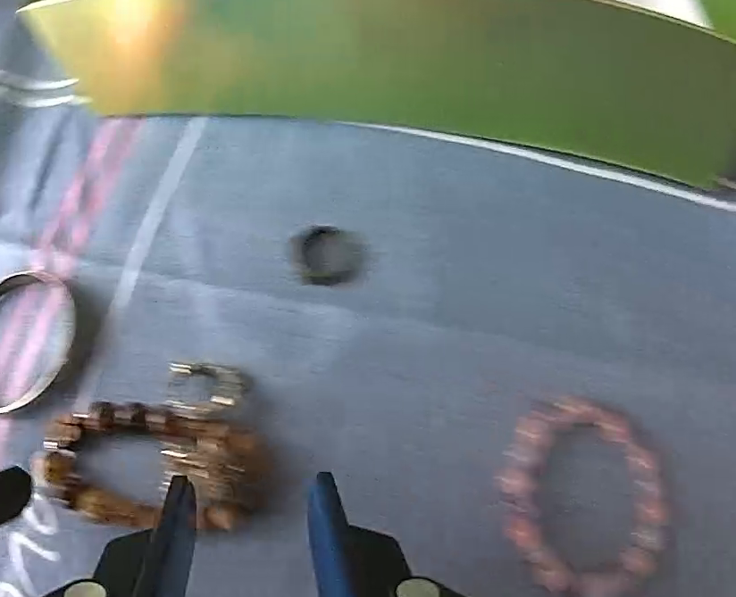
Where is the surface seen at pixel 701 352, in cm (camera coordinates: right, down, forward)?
(11.7, 1.5, 16.4)

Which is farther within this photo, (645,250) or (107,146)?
(107,146)

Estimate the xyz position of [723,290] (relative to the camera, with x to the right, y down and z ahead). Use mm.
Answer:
(133, -6, 174)

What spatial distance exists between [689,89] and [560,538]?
147 millimetres

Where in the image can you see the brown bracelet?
(116, 476)

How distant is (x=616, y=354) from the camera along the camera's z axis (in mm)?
166

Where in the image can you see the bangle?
[17,352]

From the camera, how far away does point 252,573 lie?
0.14 m

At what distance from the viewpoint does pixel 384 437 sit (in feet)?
0.52

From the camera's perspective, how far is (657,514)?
14.3 cm

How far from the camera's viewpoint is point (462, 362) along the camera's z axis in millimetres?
168

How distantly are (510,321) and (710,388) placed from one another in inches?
2.99

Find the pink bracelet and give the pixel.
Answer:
(585,500)

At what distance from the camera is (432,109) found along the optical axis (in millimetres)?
197

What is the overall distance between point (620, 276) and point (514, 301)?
42mm

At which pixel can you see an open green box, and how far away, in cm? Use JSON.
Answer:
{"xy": [401, 48], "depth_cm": 17.2}

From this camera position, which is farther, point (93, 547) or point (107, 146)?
point (107, 146)

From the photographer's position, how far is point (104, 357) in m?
0.17

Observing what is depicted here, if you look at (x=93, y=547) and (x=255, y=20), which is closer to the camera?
(x=93, y=547)

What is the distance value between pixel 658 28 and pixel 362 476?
0.16 meters

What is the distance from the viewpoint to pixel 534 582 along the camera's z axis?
0.14 metres
